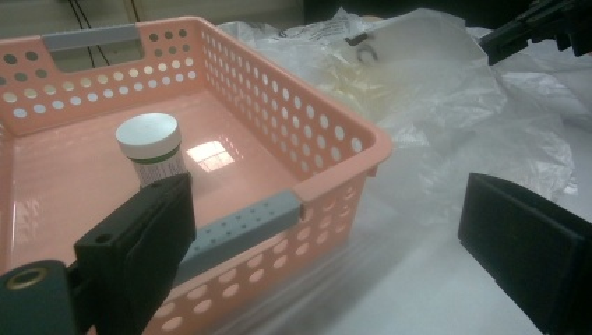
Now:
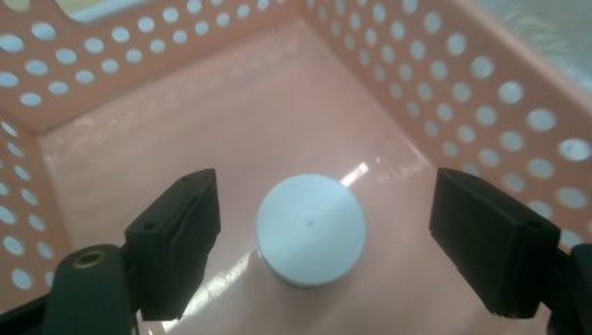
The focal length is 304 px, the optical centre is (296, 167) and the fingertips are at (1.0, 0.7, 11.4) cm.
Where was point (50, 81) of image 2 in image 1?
[35, 104]
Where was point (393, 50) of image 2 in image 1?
[250, 98]
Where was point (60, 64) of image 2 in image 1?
[45, 94]
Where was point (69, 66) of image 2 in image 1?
[50, 96]
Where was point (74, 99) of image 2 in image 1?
[46, 119]
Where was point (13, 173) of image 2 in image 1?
out of view
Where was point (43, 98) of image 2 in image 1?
[28, 114]
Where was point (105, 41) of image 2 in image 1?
[75, 85]
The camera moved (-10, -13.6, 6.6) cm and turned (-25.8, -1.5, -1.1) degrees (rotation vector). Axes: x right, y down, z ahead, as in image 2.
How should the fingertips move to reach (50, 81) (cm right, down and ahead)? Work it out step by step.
Match in image 1: (35, 104)
Lens distortion: small
With the camera's turn undone = (35, 104) rotated by (25.8, 1.5, 1.1) degrees = (-7, -69)
Disparity in y = -69 - 81 = -150 px
Pixels from centre = -69 - 167 = -236 px
Depth = (focal length * move down - pixels from centre * move ahead) / disparity = (304 * (-13.6) - (-236) * 6.6) / (-150) = (-4134.4 - (-1557.6)) / (-150) = -2576.8 / (-150) = 17.2 cm
Right of the camera ~ -14.1 cm
Down from the camera ~ -4.9 cm
From the fingertips = (right, down, depth) - fingertips = (-14.1, -4.9, 17.2) - (1.0, 0.7, 11.4) = (-15.1, -5.6, 5.8) cm
Between the fingers? no
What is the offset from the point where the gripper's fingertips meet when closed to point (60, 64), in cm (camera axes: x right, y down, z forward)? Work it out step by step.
Match in image 1: (45, 94)
Lens distortion: small
With the camera's turn undone = (45, 94) rotated by (25.8, 1.5, 1.1) degrees = (0, -84)
Disparity in y = -84 - 64 = -148 px
Pixels from centre = -84 - 167 = -251 px
Depth = (focal length * move down - pixels from centre * move ahead) / disparity = (304 * (-13.6) - (-251) * 6.6) / (-148) = (-4134.4 - (-1656.6)) / (-148) = -2477.8 / (-148) = 16.7 cm
Right of the camera = (x - centre x) * depth / focal length = (60 - 296) * 16.7 / 304 = -13.0 cm
Down from the camera = (y - centre y) * depth / focal length = (64 - 167) * 16.7 / 304 = -5.7 cm
From the fingertips = (right, down, depth) - fingertips = (-13.0, -5.7, 16.7) - (1.0, 0.7, 11.4) = (-14.0, -6.4, 5.3) cm
Between the fingers? no
